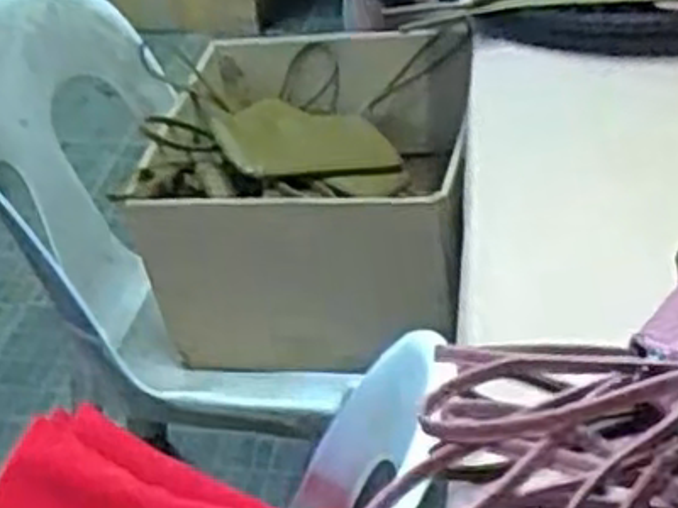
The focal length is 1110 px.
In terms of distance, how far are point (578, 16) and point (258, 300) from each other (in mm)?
473

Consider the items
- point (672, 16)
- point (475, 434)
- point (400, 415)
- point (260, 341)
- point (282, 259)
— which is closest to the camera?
point (475, 434)

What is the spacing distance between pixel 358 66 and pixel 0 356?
92.2 cm

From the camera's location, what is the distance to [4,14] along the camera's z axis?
1.317 metres

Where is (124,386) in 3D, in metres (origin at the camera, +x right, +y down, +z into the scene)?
(-0.237, 0.148, 1.225)

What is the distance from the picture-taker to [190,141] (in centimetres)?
123.2

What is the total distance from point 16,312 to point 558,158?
1.313 metres

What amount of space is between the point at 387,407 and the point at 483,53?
0.374 m

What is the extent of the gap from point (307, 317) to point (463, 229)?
0.264 m

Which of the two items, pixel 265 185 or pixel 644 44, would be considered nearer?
pixel 644 44

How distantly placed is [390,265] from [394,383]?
1.060ft

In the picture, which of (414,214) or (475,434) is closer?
(475,434)

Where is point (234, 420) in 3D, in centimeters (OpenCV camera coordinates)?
(-11.2, 18.0, 118.5)

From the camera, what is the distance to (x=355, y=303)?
119.2 centimetres

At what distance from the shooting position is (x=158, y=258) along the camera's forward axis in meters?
1.244

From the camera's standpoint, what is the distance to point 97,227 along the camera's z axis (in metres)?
1.364

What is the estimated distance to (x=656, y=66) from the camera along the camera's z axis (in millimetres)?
968

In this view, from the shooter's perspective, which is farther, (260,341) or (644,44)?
(260,341)

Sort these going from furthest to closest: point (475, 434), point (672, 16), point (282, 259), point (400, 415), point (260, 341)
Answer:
point (260, 341)
point (282, 259)
point (672, 16)
point (400, 415)
point (475, 434)

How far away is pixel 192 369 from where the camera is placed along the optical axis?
4.132 ft

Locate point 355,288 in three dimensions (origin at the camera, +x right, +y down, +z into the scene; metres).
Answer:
(0.017, 0.037, 1.175)

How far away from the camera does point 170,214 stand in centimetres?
116.9

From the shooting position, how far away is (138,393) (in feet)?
3.997
